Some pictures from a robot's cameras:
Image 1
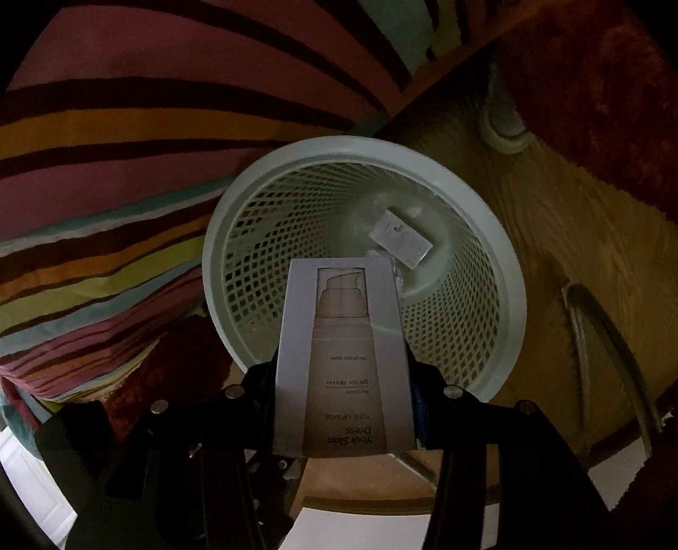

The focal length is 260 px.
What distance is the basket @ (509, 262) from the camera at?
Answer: 12.0 centimetres.
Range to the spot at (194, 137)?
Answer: 9.4 centimetres.
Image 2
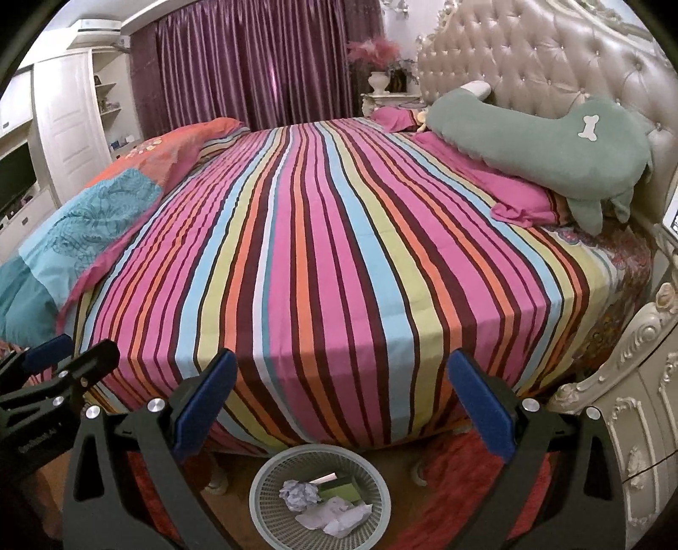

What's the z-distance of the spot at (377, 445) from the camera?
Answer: 45.9 centimetres.
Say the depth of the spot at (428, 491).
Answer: 47.0 centimetres.
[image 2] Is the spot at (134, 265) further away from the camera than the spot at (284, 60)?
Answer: No.
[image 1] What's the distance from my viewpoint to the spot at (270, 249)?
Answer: 26.5 centimetres.
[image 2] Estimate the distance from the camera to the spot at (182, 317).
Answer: 32.2 centimetres.
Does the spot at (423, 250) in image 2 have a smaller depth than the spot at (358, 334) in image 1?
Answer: No.
